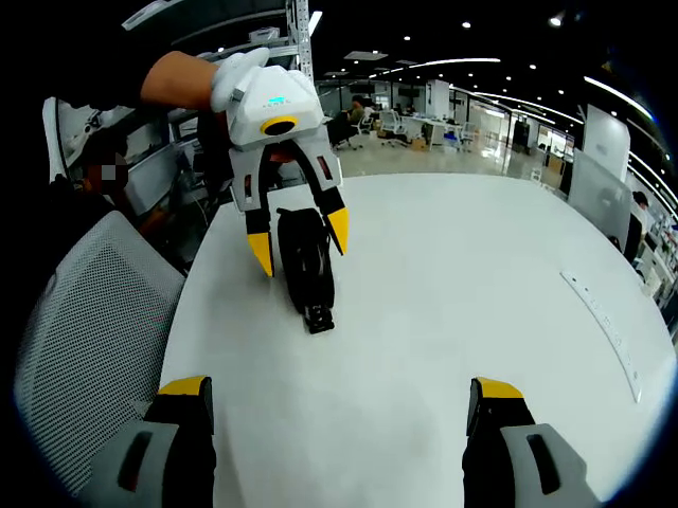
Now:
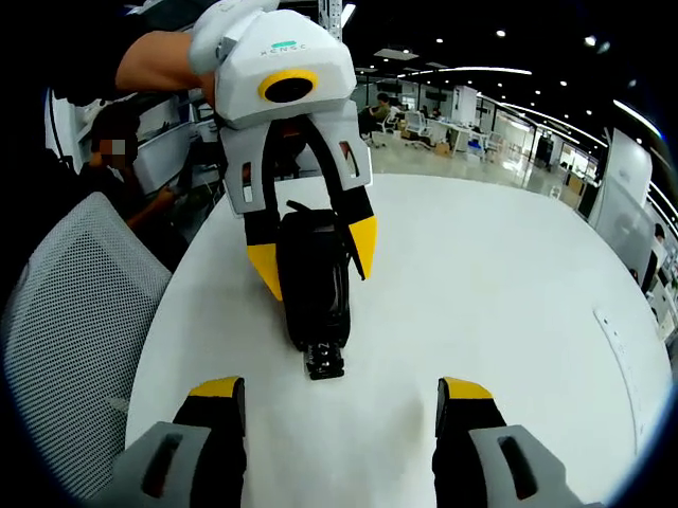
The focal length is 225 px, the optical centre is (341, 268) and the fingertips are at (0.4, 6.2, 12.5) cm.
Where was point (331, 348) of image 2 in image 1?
[322, 308]
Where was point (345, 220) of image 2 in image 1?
[325, 211]
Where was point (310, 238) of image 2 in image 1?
[301, 222]
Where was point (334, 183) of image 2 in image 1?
[315, 186]
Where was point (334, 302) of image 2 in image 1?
[320, 269]
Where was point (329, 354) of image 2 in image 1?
[321, 312]
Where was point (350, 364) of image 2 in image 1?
[338, 320]
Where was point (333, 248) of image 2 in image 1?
[318, 228]
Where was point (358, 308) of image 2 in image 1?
[342, 283]
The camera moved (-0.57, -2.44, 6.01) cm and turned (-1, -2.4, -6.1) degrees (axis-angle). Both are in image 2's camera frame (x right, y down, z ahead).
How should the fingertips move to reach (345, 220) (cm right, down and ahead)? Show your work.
Same point in image 1: (325, 211)
Lens distortion: too large to triangulate
Depth ≈ 15.2 cm
Right of the camera = (x - centre x) × depth / focal length = (345 - 341) × 15.2 / 225 = 0.3 cm
Down from the camera = (y - centre y) × depth / focal length = (220 - 268) × 15.2 / 225 = -3.2 cm
From the fingertips = (right, down, depth) - fingertips = (0.3, -3.2, 15.2) - (0.4, 6.2, 12.5) = (-0.1, -9.4, 2.7) cm
Is that point where the fingertips would close? no
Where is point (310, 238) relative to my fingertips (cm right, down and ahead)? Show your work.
Same point in image 1: (301, 222)
Lens distortion: too large to triangulate
Depth ≈ 13.1 cm
Right of the camera = (x - centre x) × depth / focal length = (310 - 341) × 13.1 / 225 = -1.8 cm
Down from the camera = (y - centre y) × depth / focal length = (238 - 268) × 13.1 / 225 = -1.7 cm
From the fingertips = (right, down, depth) - fingertips = (-1.8, -1.7, 13.1) - (0.4, 6.2, 12.5) = (-2.2, -7.9, 0.6) cm
Is that point where the fingertips would close? no
